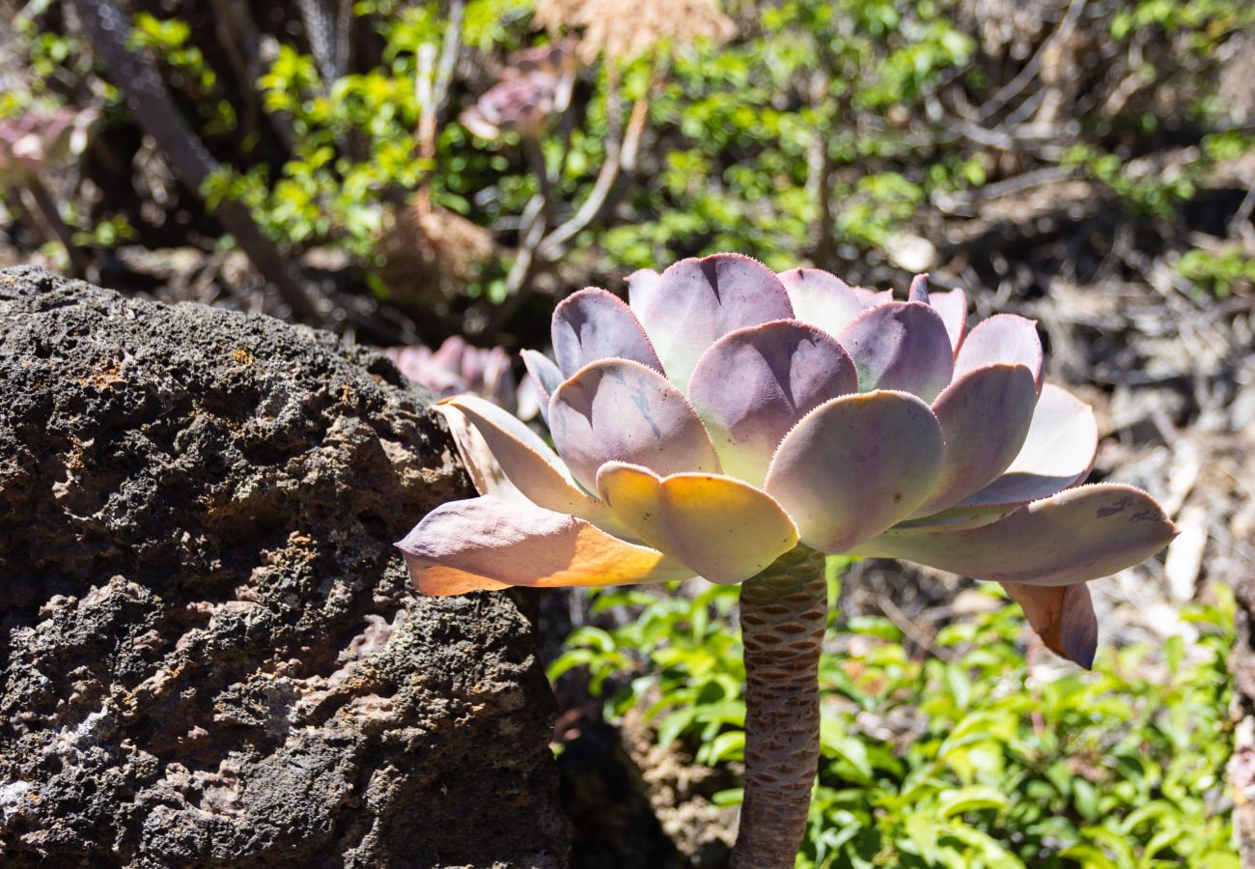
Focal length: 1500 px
How long does the aeonium rosette located at column 787, row 448 measure from end to end in centimetres?
=> 18
How far is the thick fleshy leaf located at column 1042, row 540 located from the aeonium rosette located at column 787, row 448 in centimetres?
=> 8
